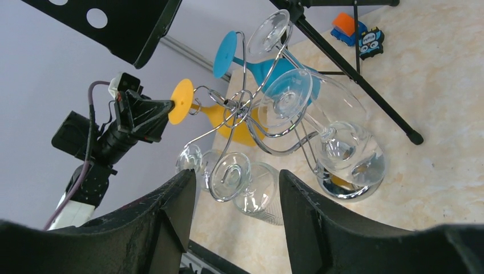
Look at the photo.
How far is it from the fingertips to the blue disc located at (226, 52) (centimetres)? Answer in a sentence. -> The distance from the fingertips to the blue disc located at (226, 52) is 27.2 centimeters.
